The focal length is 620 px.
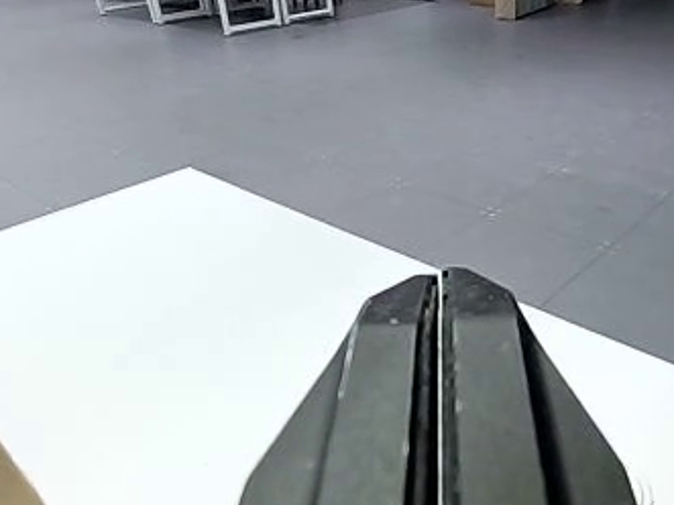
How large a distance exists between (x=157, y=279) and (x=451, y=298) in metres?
0.58

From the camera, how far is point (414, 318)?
80 mm

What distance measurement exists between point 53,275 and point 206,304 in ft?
0.61

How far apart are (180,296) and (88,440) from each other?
177mm

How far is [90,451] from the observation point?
442mm

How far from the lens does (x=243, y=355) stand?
0.51 metres

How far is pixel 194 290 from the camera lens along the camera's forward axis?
2.003 ft

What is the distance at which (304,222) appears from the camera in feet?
2.31

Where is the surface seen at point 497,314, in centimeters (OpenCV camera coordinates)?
(2.1, 0.8, 7.7)

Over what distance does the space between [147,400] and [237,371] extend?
0.213 feet

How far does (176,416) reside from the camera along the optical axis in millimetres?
458

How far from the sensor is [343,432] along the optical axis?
6.5cm

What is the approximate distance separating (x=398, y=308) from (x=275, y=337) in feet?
1.48

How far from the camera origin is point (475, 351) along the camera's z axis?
7.1cm

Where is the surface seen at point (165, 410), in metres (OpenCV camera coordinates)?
(-0.120, 0.113, 0.466)

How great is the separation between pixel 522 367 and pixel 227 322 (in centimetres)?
50.1

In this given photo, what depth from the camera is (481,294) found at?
8.3cm

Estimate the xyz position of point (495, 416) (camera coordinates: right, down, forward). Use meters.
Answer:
(0.017, 0.017, 0.064)
